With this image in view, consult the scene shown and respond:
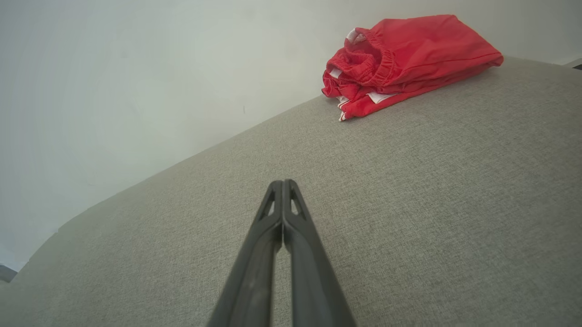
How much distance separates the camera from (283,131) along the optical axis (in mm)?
352

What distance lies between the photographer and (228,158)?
0.355m

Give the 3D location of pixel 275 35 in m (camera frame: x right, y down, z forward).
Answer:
(-0.037, -0.328, 0.502)

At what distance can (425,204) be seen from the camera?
175 mm

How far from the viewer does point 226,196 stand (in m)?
0.275

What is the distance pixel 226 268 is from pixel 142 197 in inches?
9.70

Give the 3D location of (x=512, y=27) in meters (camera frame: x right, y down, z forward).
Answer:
(0.549, -0.383, 0.522)

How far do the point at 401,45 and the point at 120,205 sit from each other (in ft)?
1.598

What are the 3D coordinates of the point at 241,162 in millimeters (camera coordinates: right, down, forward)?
(-73, -26, 324)

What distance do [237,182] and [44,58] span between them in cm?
58.5

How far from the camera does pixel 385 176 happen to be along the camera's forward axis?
20.7 centimetres

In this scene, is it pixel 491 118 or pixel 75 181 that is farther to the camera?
pixel 75 181

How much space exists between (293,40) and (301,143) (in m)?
0.346

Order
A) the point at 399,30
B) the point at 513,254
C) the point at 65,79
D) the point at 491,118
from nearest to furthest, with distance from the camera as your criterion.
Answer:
the point at 513,254 < the point at 491,118 < the point at 399,30 < the point at 65,79

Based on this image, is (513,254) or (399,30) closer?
(513,254)

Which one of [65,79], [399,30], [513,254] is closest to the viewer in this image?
[513,254]

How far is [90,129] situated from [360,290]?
0.730 m

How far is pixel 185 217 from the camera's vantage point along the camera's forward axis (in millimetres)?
274

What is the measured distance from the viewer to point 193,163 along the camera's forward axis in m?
0.395

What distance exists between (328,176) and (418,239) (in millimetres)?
102

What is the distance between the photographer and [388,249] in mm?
162

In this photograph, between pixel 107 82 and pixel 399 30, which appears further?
pixel 107 82

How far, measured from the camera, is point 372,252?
0.165 m
